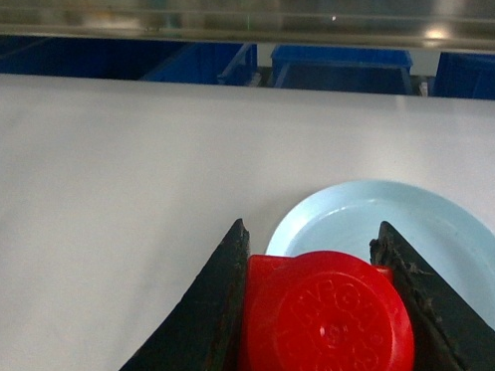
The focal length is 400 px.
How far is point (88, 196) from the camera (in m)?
0.382
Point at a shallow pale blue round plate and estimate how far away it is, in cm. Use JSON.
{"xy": [467, 243], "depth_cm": 31.1}
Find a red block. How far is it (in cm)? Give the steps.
Pixel: (326, 319)
Edges: (246, 311), (406, 311)
Size in pixels = 406 - 246 = 160 px
Real size ~ 2.9 cm
Distance from the camera = focal length * real size / size in pixels = 400 * 2.9 / 160 = 7.2 cm
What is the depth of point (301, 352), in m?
0.065
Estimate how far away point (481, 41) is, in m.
0.393
